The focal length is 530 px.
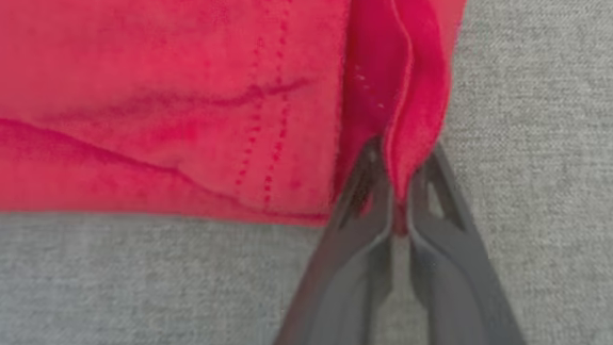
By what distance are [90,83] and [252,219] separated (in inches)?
1.55

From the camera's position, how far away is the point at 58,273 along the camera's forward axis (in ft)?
0.38

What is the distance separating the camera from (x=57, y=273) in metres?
0.12

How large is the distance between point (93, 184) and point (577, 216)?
0.10 meters

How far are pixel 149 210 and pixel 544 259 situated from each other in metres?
0.08

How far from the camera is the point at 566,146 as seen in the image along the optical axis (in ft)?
0.36

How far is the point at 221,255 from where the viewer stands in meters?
0.11

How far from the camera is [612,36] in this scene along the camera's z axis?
0.381 ft

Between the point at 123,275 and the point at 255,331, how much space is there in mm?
28

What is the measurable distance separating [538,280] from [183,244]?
0.07 meters

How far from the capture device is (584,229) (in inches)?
4.21

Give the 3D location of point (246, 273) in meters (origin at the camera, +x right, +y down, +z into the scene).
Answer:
(-0.011, 0.019, 0.112)

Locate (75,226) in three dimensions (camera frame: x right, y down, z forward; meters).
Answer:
(-0.045, 0.010, 0.119)

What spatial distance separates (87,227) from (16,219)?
1.5 centimetres

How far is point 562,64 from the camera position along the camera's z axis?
11.6 cm

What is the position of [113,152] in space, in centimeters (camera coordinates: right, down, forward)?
(-3.7, -0.4, 11.3)

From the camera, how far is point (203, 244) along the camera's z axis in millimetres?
114

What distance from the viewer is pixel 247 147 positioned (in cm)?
10.0
